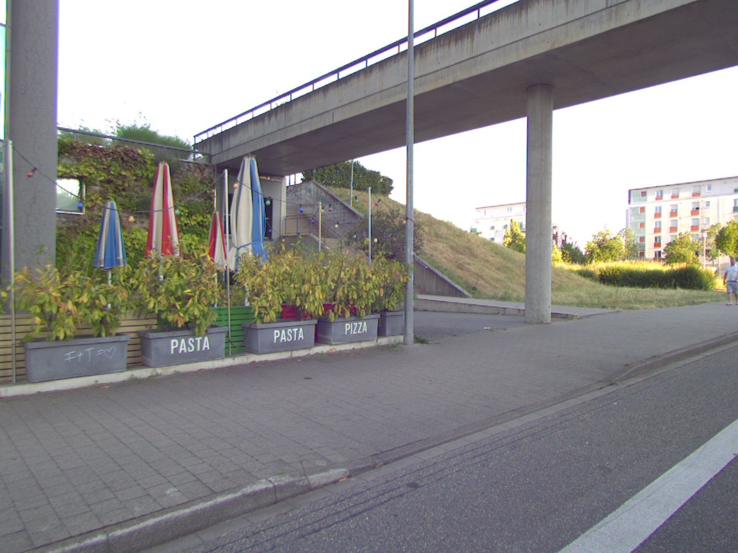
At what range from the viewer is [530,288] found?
1254 centimetres

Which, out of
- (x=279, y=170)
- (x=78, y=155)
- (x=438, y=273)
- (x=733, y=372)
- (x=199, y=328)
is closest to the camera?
(x=199, y=328)

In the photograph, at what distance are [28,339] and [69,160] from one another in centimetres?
1472

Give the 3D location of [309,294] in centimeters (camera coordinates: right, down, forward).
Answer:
(-89, 26, 772)

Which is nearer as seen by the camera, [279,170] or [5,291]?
[5,291]

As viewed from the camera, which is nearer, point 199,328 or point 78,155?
point 199,328

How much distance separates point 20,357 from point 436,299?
1279 centimetres

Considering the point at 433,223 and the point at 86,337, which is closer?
the point at 86,337

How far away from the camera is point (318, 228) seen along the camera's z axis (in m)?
26.5

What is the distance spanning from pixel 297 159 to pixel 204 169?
3.93m

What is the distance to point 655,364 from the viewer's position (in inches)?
304

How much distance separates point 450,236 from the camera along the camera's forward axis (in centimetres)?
2822

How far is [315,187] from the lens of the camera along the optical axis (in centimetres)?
2730

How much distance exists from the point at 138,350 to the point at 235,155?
1488 cm

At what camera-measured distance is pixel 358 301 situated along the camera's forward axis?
27.5ft

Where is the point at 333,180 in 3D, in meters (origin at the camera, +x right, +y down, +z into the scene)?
(-1.94, -5.09, 28.39)

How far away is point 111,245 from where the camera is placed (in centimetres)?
1535

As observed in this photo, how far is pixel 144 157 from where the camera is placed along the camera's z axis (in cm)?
1934

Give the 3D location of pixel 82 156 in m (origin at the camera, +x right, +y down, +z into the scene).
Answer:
(-10.04, -4.06, 17.97)

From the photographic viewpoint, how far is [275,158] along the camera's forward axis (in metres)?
20.6

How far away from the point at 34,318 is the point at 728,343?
11.4 m

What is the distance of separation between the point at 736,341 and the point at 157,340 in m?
10.5

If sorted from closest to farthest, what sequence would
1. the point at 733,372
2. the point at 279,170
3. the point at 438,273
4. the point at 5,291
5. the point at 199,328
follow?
the point at 5,291 < the point at 199,328 < the point at 733,372 < the point at 438,273 < the point at 279,170
